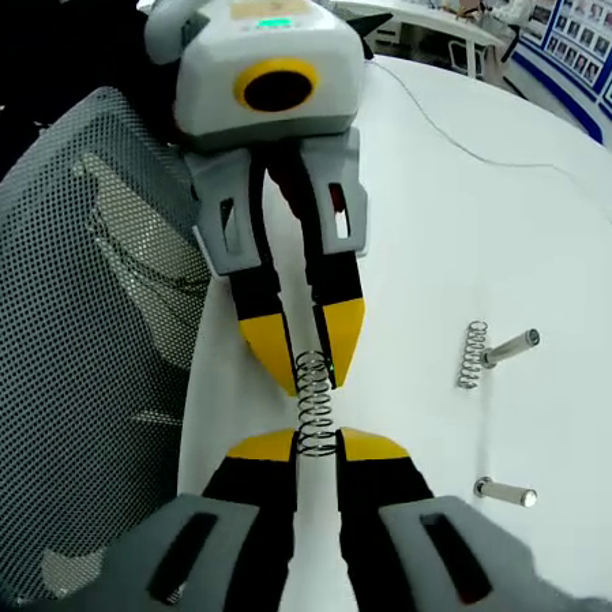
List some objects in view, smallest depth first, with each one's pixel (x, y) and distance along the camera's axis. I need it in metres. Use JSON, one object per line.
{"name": "metal peg", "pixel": [495, 490], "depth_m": 0.134}
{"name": "metal peg", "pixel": [528, 340], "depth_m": 0.146}

